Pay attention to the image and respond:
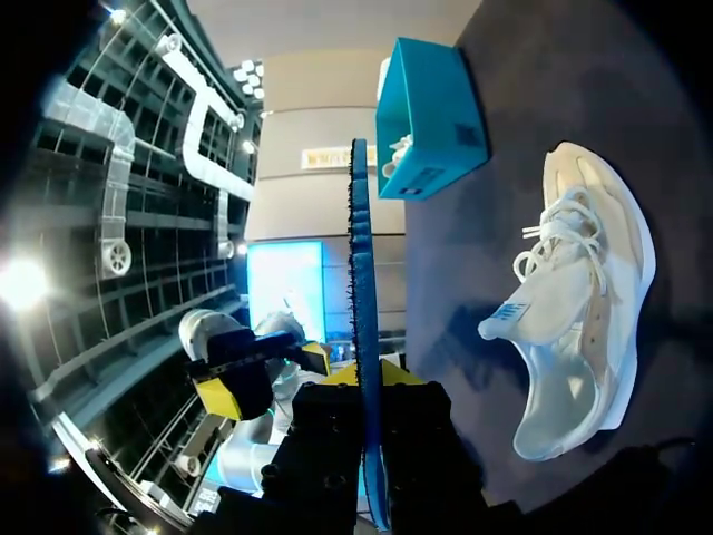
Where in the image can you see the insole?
[358,279]

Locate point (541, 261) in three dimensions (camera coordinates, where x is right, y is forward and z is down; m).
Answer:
(0.131, 0.146, -0.010)

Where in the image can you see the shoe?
(585,302)

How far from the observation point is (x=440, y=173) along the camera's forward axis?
16.90 inches

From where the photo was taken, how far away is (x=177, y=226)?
3990 millimetres

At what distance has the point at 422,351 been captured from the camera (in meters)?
0.752

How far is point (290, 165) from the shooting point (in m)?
2.022

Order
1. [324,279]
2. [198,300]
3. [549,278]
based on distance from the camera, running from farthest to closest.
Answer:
1. [198,300]
2. [324,279]
3. [549,278]

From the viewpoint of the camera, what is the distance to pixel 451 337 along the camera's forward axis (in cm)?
53.0

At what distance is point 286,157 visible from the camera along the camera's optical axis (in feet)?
6.612

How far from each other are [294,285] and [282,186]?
0.967m

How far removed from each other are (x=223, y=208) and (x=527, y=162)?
6.504 m

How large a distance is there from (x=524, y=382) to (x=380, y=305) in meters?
1.856

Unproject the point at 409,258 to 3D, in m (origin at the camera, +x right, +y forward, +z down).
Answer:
(0.141, 0.883, -0.062)

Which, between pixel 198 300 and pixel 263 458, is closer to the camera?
pixel 263 458

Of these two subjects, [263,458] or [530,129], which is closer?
[530,129]

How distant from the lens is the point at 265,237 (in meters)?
1.864

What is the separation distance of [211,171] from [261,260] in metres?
4.266

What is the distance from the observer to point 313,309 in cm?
183.0
